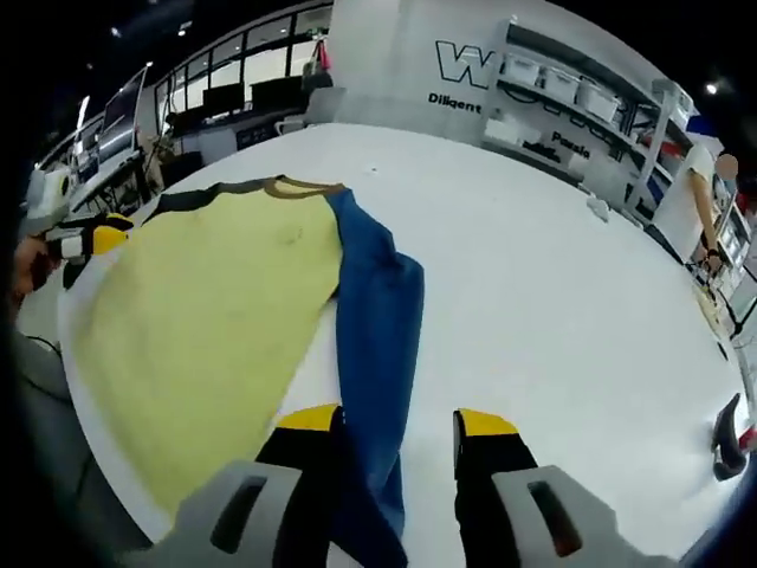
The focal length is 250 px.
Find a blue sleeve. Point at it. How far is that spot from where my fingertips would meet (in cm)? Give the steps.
Where the fingertips would meet: pixel (413, 397), depth ≈ 12.8 cm
Blue sleeve: pixel (380, 304), depth ≈ 18.9 cm
Ahead = object depth - fingertip depth = 18.9 - 12.8 = 6.1 cm
Right of the fingertips ≈ -2.1 cm
Down from the fingertips ≈ -4.9 cm
Total distance = sqrt(ahead^2 + right^2 + down^2) = sqrt(6.1^2 + (-2.1)^2 + (-4.9)^2) = 8.1 cm
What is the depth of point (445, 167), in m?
0.505
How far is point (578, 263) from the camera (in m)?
0.305
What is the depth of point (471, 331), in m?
0.195
